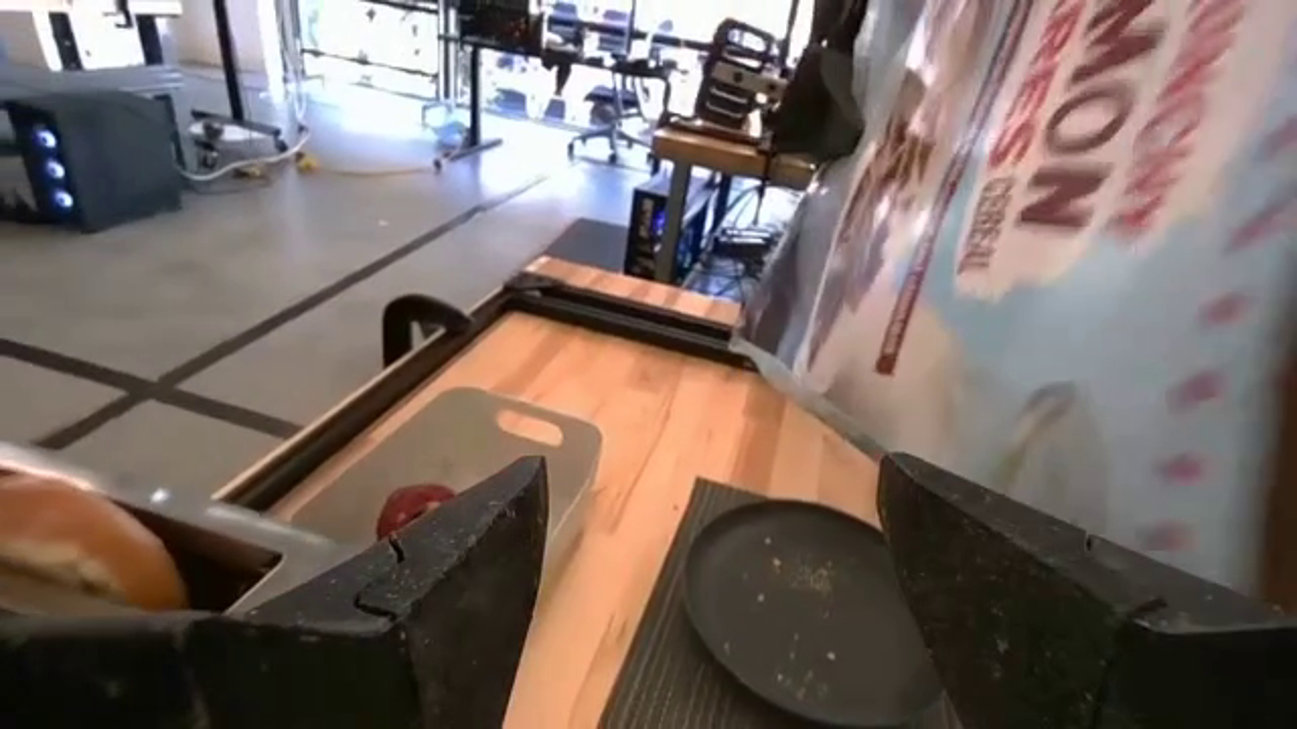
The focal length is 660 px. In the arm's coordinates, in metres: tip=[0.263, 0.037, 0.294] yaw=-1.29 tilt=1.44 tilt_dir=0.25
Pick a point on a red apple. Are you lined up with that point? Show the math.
Red apple: pixel (412, 499)
Where the gripper would land if lowered vertically: below the image
Gap right in the image ≈ -0.130 m
Gap up in the image ≈ 0.242 m
Image right, in the arm's axes = (cos(yaw), sin(yaw)) = (cos(-1.29), sin(-1.29)) = (0.277, -0.961)
Image up, in the arm's axes = (-sin(yaw), cos(yaw)) = (0.961, 0.277)
Move = gap right × image right + gap up × image up = -0.130 × (0.277, -0.961) + 0.242 × (0.961, 0.277) = (0.197, 0.192) m
Target = tip + move = (0.263, 0.037) + (0.197, 0.192) = (0.460, 0.229) m
Length of the move = √(0.197² + 0.192²) = 0.275 m
Lined up (within 0.02 m)? 0.275 ≥ 0.02, so no
